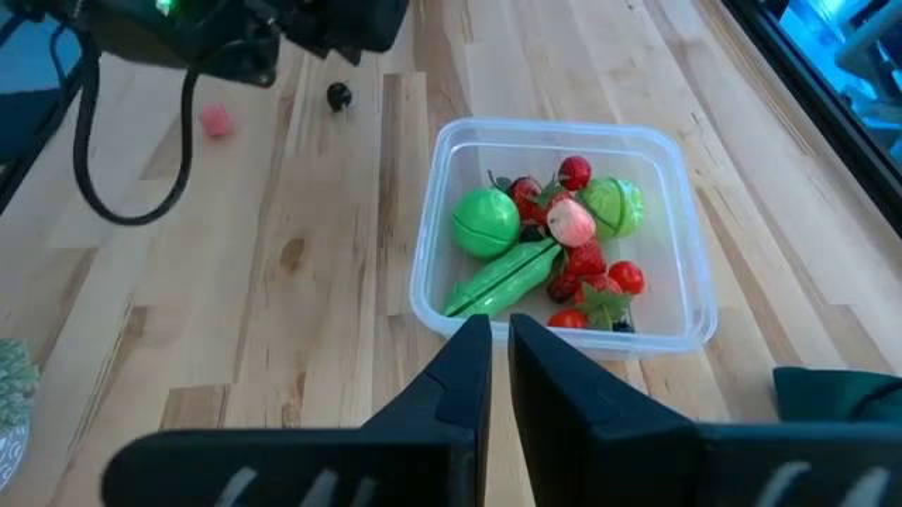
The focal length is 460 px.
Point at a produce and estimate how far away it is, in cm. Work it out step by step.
Position in the image: (571, 224)
Opposite edges: (553, 207), (587, 241)
Size in the image = √((587 - 553)² + (241 - 207)²) = 48 px
Real size ≈ 3.6 cm
Depth = focal length · real size / size in the image = 460 · 3.6 / 48 = 34.5 cm
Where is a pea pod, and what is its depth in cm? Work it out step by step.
Position in the image: (517, 269)
Opposite edges: (491, 263), (516, 300)
Size in the image = √((516 - 491)² + (300 - 263)²) = 45 px
Real size ≈ 3.3 cm
Depth = focal length · real size / size in the image = 460 · 3.3 / 45 = 33.7 cm
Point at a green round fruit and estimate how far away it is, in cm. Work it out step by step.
Position in the image: (484, 217)
Opposite edges: (486, 189), (486, 257)
Size in the image = 257 - 189 = 68 px
Real size ≈ 5.5 cm
Depth = focal length · real size / size in the image = 460 · 5.5 / 68 = 37.2 cm
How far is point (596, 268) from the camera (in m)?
0.342
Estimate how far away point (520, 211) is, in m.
0.377
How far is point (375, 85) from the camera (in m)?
0.523
